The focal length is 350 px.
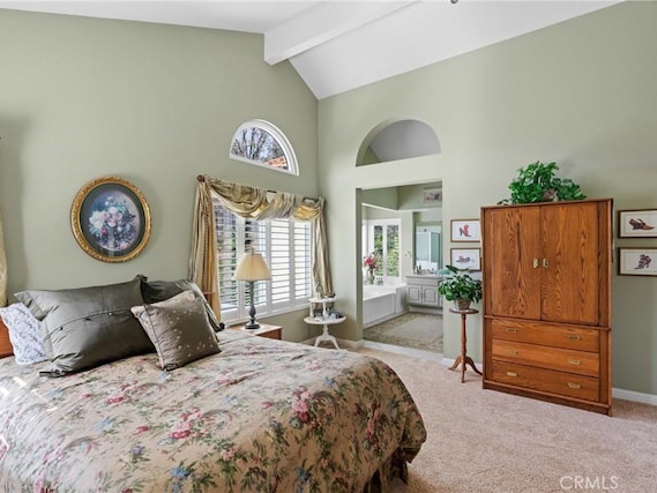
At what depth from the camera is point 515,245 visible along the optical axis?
3.24 meters

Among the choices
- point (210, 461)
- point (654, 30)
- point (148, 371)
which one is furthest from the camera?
point (654, 30)

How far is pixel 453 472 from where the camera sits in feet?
7.16

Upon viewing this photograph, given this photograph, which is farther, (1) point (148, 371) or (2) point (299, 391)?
(1) point (148, 371)

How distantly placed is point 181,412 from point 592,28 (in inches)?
181

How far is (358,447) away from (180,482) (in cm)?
92

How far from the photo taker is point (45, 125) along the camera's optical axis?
260 centimetres

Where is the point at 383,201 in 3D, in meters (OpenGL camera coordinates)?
(1.14, 0.93, -7.18)

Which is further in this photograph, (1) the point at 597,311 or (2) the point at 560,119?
(2) the point at 560,119

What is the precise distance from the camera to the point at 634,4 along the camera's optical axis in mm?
3142

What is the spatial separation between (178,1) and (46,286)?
2.56 meters

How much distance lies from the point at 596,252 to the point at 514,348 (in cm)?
109

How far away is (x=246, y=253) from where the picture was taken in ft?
12.3

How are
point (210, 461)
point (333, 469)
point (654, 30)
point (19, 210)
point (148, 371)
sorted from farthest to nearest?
point (654, 30) > point (19, 210) > point (148, 371) > point (333, 469) > point (210, 461)

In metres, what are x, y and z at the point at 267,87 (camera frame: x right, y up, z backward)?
(-0.75, 1.97, -4.33)

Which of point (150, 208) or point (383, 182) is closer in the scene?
point (150, 208)

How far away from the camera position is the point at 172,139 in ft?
11.0

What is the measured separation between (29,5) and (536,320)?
15.4ft

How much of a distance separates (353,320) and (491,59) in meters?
3.60

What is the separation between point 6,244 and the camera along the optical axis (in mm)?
2447

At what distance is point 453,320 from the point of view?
412cm

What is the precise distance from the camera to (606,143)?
3280mm

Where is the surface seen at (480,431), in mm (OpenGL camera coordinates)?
(1162, -1407, -2656)
